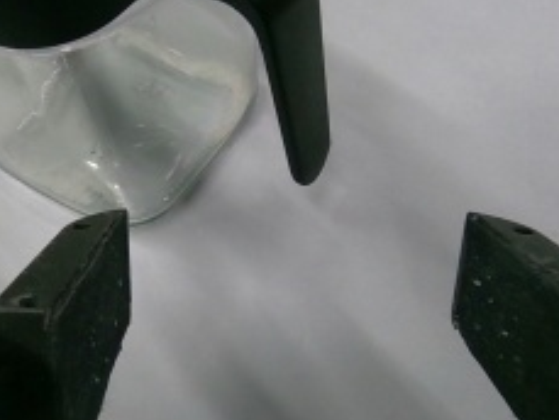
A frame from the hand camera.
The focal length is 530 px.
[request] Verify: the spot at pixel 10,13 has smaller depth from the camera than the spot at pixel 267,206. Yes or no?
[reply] yes
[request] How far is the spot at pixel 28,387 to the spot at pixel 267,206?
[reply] 9.2 cm
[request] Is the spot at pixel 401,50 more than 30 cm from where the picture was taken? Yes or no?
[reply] no
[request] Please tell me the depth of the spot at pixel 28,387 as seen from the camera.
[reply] 6.2 cm
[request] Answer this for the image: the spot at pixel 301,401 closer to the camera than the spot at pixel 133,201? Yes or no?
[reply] yes
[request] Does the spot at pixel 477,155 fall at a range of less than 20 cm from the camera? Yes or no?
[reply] yes
